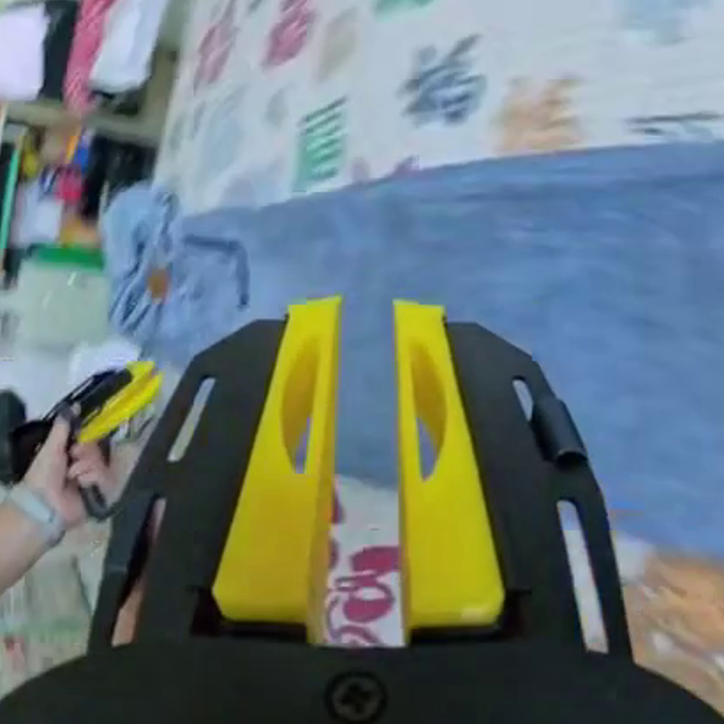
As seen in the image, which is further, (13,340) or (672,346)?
(13,340)

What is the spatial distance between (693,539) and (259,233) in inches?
17.24

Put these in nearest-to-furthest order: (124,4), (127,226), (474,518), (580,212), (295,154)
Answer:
1. (474,518)
2. (580,212)
3. (295,154)
4. (127,226)
5. (124,4)

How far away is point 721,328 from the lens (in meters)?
0.182

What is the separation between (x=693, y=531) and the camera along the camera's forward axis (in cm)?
19.0

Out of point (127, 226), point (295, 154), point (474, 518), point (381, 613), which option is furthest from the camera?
point (127, 226)

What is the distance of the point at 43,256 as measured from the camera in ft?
6.371

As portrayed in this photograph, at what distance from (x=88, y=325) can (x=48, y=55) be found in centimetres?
114.5

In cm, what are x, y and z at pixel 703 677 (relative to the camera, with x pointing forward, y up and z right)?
(17.6, -15.3, 15.9)

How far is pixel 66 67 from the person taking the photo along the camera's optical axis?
4.032ft

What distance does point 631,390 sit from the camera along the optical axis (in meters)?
0.215

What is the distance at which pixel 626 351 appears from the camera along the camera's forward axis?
0.711 ft

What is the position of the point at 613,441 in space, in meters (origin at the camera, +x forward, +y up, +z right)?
(0.222, -0.040, 0.121)

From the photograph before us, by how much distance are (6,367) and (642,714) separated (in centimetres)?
260.8

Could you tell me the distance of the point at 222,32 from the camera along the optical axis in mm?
639

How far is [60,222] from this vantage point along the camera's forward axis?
2019 millimetres

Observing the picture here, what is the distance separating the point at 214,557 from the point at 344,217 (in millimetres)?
338

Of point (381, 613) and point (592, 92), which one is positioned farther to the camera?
point (381, 613)

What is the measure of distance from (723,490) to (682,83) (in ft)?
0.619

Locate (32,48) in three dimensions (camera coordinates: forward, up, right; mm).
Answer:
(1180, 970, -1064)

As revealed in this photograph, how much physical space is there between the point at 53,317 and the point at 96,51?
119.5cm

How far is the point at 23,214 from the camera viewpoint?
1906 millimetres

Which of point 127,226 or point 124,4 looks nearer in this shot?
point 127,226
